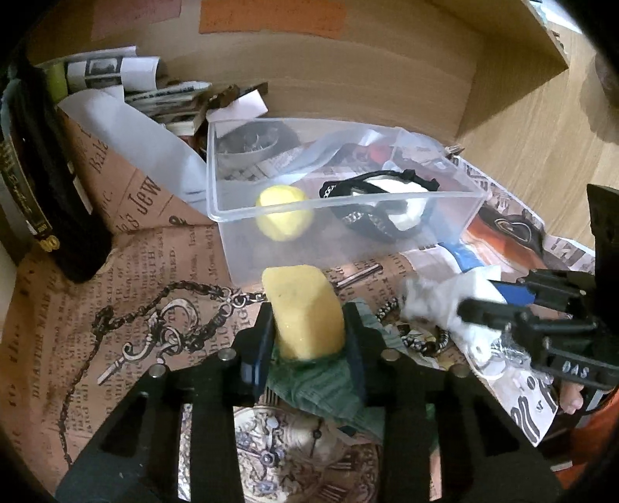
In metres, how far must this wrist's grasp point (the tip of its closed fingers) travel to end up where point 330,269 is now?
0.07

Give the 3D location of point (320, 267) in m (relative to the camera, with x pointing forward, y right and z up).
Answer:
(0.186, 0.008, -0.014)

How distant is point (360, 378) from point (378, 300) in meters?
0.11

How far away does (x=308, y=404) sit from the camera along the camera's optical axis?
0.314 ft

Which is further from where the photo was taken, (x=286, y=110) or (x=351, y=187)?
(x=286, y=110)

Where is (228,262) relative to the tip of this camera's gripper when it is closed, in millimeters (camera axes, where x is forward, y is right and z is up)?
(14, -51, 26)

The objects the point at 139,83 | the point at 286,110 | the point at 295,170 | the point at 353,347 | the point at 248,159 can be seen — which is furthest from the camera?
the point at 286,110

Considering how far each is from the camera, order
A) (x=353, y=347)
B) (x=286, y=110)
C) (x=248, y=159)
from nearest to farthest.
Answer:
(x=353, y=347), (x=248, y=159), (x=286, y=110)

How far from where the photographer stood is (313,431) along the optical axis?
103 millimetres

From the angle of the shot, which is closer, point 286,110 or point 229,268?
point 229,268

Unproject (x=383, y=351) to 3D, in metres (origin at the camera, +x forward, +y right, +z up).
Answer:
(0.079, 0.027, -0.038)

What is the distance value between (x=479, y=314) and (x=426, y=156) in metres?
0.22

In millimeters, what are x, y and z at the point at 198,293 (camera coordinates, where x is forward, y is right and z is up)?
(160, -82, -32)

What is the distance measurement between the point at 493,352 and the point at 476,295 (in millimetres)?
67

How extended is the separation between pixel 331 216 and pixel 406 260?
0.342ft

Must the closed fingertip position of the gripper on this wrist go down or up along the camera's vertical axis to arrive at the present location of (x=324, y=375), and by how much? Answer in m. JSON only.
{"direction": "down", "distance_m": 0.025}

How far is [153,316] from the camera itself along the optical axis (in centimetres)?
13.9

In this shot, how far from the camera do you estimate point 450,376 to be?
63 millimetres

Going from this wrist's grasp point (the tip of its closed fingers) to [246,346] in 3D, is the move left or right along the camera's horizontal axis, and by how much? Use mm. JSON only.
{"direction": "left", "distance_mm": 24}

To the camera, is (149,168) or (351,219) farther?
(149,168)

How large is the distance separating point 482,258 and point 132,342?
0.35 metres

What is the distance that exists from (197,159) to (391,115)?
1.121 feet

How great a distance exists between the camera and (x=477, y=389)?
52 millimetres

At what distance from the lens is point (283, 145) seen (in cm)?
27.1

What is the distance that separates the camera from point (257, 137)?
24.7 centimetres

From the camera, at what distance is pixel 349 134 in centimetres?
27.5

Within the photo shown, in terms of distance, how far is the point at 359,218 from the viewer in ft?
0.50
